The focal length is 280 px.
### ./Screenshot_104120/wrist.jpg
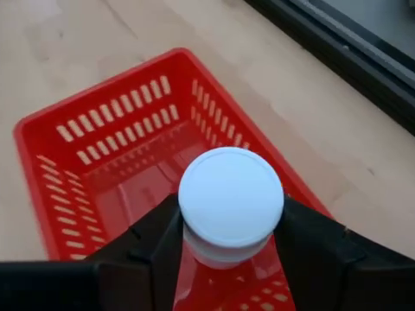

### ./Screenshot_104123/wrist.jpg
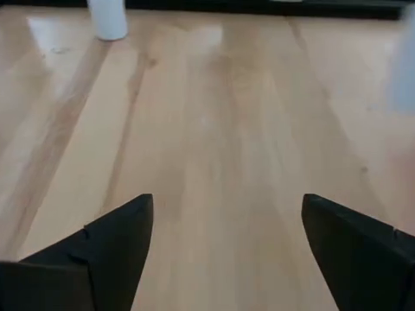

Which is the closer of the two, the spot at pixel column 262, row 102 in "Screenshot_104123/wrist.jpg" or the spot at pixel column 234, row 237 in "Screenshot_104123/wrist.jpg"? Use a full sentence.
Of the spot at pixel column 262, row 102 in "Screenshot_104123/wrist.jpg" and the spot at pixel column 234, row 237 in "Screenshot_104123/wrist.jpg", the one in front from the camera's view is the spot at pixel column 234, row 237 in "Screenshot_104123/wrist.jpg".
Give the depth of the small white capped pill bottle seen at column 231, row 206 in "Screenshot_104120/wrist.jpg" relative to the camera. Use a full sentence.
The z-distance from the camera to the small white capped pill bottle seen at column 231, row 206 in "Screenshot_104120/wrist.jpg" is 9.0 cm.
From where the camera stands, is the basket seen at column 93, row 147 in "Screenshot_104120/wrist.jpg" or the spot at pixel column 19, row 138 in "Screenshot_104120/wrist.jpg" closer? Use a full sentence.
Of the basket seen at column 93, row 147 in "Screenshot_104120/wrist.jpg" and the spot at pixel column 19, row 138 in "Screenshot_104120/wrist.jpg", the lower depth value goes to the spot at pixel column 19, row 138 in "Screenshot_104120/wrist.jpg".
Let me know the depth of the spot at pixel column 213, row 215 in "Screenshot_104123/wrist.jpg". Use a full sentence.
Relative to the camera, the spot at pixel column 213, row 215 in "Screenshot_104123/wrist.jpg" sits at a depth of 18.5 cm.
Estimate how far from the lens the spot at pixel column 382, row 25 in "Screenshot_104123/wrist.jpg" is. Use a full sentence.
Relative to the camera, the spot at pixel column 382, row 25 in "Screenshot_104123/wrist.jpg" sits at a depth of 41.8 cm.
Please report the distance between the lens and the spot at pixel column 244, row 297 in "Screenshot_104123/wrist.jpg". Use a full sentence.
The spot at pixel column 244, row 297 in "Screenshot_104123/wrist.jpg" sits 15.1 cm from the camera.
